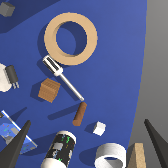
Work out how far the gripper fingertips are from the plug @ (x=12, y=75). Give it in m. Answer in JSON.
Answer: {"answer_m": 0.307}
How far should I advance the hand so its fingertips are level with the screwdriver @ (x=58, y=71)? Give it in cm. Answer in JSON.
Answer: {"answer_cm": 20.3}
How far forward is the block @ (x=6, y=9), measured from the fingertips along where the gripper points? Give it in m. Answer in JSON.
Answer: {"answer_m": 0.232}
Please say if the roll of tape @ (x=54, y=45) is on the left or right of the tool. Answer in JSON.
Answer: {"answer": "left"}
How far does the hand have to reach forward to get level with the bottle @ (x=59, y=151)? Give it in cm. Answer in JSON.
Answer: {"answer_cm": 13.3}
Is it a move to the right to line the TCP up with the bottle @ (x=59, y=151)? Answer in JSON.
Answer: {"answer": false}
